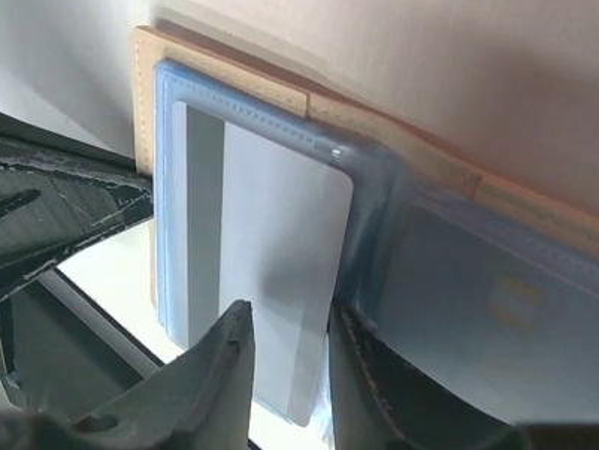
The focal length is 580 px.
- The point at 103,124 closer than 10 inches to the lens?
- Yes.
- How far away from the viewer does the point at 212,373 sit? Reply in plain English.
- The camera sees the point at 212,373 at a depth of 3.7 inches.
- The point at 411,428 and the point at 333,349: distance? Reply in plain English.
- The point at 411,428 and the point at 333,349 are 2.6 inches apart.
